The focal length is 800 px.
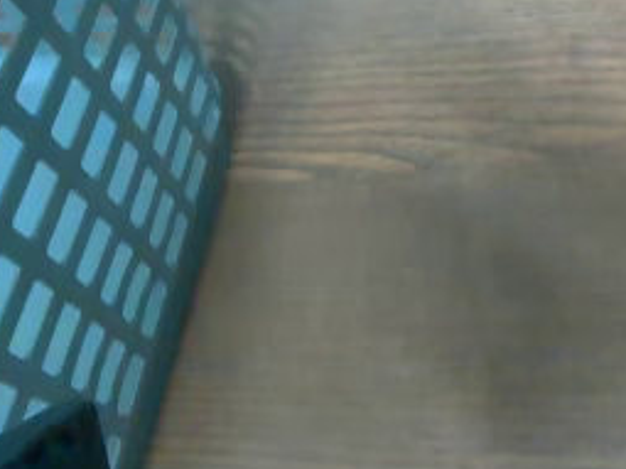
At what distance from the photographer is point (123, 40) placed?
1.122ft

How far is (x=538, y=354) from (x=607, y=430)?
0.155 ft

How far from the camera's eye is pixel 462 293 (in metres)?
0.407

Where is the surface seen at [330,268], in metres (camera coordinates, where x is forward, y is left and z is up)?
(0.436, -0.011, -0.018)

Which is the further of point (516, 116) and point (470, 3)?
point (470, 3)

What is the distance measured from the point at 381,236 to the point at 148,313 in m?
0.125

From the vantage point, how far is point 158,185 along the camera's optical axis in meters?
0.384

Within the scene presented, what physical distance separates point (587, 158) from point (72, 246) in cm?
26.0

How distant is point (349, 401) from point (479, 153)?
0.151 m

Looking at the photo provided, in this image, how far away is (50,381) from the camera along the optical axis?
320 millimetres

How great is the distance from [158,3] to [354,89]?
0.149 metres

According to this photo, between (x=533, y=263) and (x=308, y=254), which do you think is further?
(x=308, y=254)

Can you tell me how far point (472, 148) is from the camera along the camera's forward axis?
1.445ft

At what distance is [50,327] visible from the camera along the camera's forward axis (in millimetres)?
316

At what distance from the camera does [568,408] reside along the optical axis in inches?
14.48

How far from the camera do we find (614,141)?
41.5 centimetres

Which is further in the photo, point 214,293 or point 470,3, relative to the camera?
point 470,3

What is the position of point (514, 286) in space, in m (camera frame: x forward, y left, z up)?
(0.400, -0.103, -0.026)

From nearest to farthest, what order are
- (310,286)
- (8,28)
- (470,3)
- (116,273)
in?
1. (8,28)
2. (116,273)
3. (310,286)
4. (470,3)

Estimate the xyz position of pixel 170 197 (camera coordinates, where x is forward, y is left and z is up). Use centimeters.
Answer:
(40.1, 6.7, 1.9)

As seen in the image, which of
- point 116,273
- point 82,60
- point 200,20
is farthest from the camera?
point 200,20

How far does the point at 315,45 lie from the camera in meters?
0.506

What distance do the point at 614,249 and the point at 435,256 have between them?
3.66 inches
